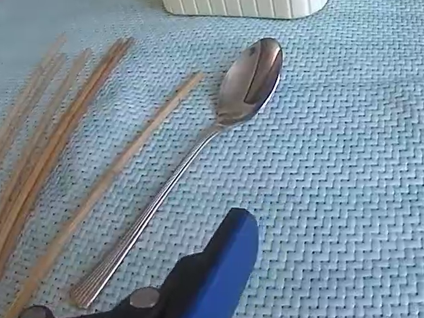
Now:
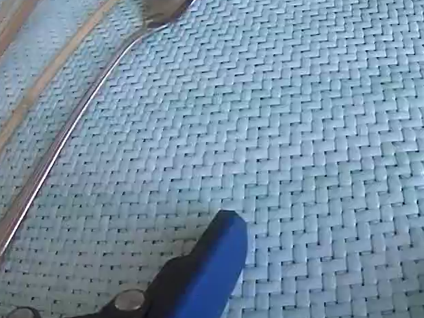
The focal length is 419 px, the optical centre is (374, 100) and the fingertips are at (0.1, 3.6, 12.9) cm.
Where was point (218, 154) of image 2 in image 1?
[282, 244]
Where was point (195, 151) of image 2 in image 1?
[264, 239]
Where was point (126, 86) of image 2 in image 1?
[204, 174]
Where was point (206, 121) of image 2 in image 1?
[273, 216]
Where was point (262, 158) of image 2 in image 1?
[316, 251]
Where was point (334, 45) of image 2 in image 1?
[376, 163]
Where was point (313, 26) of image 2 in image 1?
[360, 144]
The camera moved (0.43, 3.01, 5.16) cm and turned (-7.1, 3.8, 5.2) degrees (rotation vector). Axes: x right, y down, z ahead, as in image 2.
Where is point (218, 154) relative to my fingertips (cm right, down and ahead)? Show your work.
Same point in image 1: (282, 244)
Lens distortion: large, but it has little effect on this depth
Without the rotation = (282, 244) rotated by (7.1, -3.8, -5.2) degrees = (267, 199)
Disparity in x = 267 - 218 = 49 px
Pixels from centre = 267 - 374 = -107 px
Depth = (focal length * move right - pixels from centre * move ahead) / disparity = (419 * 0.43 - (-107) * 5.16) / 49 = (180.17 - (-552.12)) / 49 = 732.29 / 49 = 14.9 cm
Right of the camera ~ -5.9 cm
Down from the camera ~ 2.0 cm
From the fingertips = (right, down, depth) - fingertips = (-5.9, 2.0, 14.9) - (0.1, 3.6, 12.9) = (-6.0, -1.6, 2.0) cm
Would the fingertips close on that exact spot? no
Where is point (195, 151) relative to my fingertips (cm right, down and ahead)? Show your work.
Same point in image 1: (264, 239)
Lens distortion: too large to triangulate
Estimated depth ~ 14.0 cm
Right of the camera ~ -6.5 cm
Down from the camera ~ 1.8 cm
From the fingertips = (right, down, depth) - fingertips = (-6.5, 1.8, 14.0) - (0.1, 3.6, 12.9) = (-6.6, -1.8, 1.1) cm
Would the fingertips close on that exact spot? no
